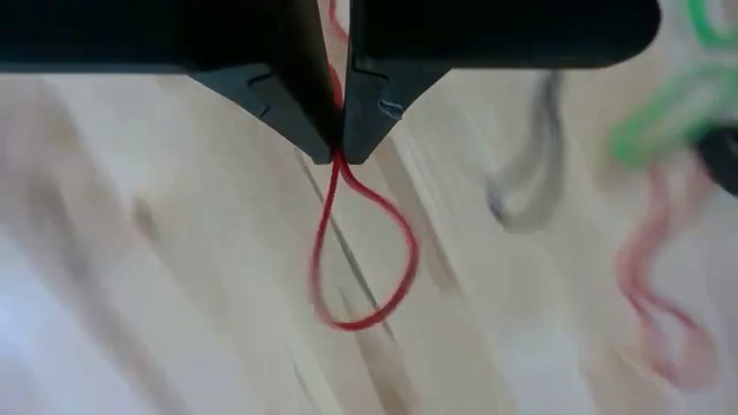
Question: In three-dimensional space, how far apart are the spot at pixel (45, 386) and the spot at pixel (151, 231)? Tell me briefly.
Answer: roughly 10.2 centimetres

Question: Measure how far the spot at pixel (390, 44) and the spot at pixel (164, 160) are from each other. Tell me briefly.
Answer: It comes to 17.7 centimetres.

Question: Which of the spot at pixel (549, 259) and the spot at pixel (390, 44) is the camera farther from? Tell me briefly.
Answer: The spot at pixel (549, 259) sits farther back.

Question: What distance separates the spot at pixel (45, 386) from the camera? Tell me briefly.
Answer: Somewhere near 19.3 centimetres.

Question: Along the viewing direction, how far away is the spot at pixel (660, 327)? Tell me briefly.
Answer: Roughly 21.4 centimetres from the viewpoint.

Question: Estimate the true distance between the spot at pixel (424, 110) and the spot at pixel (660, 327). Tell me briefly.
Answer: That's roughly 18.4 centimetres.

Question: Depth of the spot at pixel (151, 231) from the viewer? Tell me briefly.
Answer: It's about 18.5 centimetres away.

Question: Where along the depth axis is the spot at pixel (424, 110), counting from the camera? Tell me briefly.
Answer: Depth: 18.5 centimetres.

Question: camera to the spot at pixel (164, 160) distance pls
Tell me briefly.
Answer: Maybe 18.0 centimetres.

